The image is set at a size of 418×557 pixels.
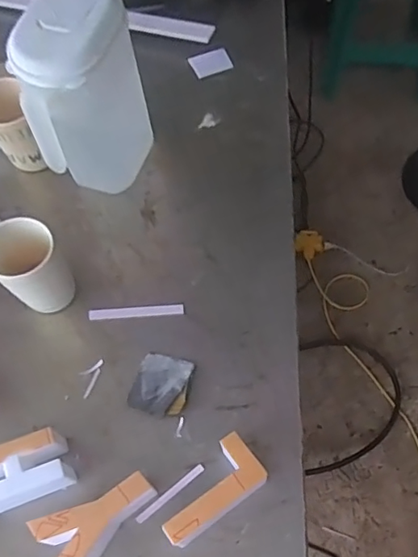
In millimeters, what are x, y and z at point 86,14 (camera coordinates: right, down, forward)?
(-113, -250, 603)

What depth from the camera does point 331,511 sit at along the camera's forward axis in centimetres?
116.5

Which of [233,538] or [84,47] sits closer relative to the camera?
[233,538]

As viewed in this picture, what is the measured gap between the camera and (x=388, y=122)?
175.4 cm

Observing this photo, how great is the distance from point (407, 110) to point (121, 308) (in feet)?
5.228

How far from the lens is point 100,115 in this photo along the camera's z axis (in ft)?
2.133

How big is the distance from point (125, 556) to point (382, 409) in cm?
95.8

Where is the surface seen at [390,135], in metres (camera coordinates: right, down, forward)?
(0.594, -0.448, 1.752)

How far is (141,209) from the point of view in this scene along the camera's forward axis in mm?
722

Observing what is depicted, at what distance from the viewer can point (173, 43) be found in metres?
0.870

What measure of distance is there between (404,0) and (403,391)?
1374 mm

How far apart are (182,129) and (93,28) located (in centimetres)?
20.6

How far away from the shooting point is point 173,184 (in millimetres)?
741

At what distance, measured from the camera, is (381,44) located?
69.09 inches

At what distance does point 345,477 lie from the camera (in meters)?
1.197

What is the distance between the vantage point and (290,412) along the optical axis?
1.819ft

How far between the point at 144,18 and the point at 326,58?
3.553 ft

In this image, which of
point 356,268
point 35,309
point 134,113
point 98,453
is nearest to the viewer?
point 98,453

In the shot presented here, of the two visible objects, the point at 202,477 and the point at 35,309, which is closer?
the point at 202,477

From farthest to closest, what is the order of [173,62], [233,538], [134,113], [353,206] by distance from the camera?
[353,206] → [173,62] → [134,113] → [233,538]

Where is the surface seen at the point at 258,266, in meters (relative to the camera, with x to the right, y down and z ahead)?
(0.063, -0.011, 0.654)

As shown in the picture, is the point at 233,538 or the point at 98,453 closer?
the point at 233,538

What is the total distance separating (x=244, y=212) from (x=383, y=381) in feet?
2.661
